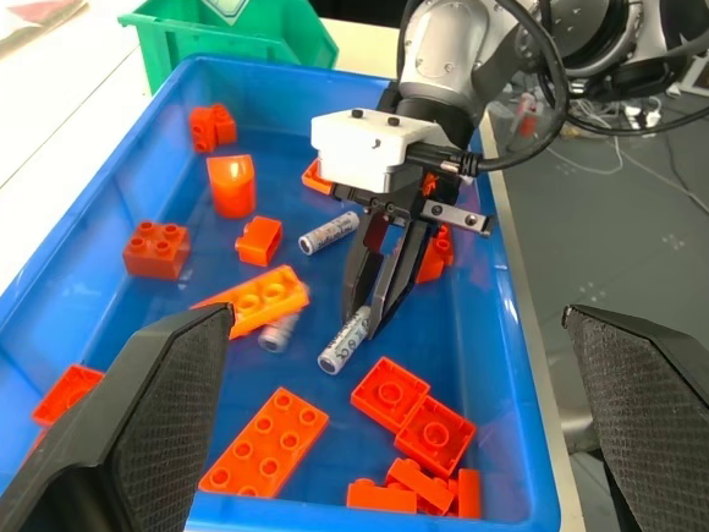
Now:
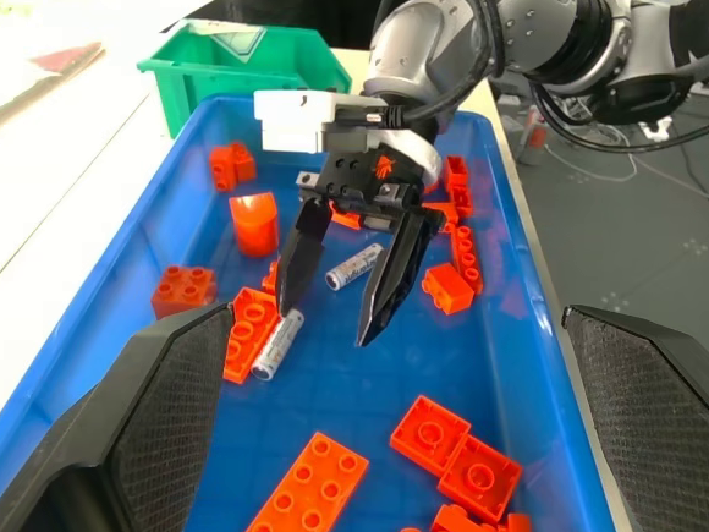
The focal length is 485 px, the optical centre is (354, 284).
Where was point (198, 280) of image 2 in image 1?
[171, 236]
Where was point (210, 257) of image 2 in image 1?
[187, 216]
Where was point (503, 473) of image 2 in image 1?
[457, 432]
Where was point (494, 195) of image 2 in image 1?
hidden
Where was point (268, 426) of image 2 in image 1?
[232, 379]
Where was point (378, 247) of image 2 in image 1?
[353, 216]
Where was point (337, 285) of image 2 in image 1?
[311, 250]
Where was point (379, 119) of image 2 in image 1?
moved
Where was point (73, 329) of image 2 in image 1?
[40, 273]
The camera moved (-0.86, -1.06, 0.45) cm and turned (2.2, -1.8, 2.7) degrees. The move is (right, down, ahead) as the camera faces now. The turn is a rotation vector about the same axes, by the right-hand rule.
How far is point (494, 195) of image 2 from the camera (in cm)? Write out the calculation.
Match in image 1: hidden, so can't triangulate
Estimated depth: about 31.5 cm
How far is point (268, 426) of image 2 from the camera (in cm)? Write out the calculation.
Match in image 1: (232, 379)
Lens distortion: small
Corrected for the turn = (232, 379) rotated by (-2.2, 1.8, -2.7) degrees = (252, 403)
Shift in y = 403 - 426 = -23 px
Pixels from centre = 403 - 284 = 119 px
Depth = (focal length * move down - pixels from centre * move ahead) / shift = (485 * (-1.06) - 119 * 0.45) / (-23) = (-514.1 - 53.55) / (-23) = -567.65 / (-23) = 24.7 cm
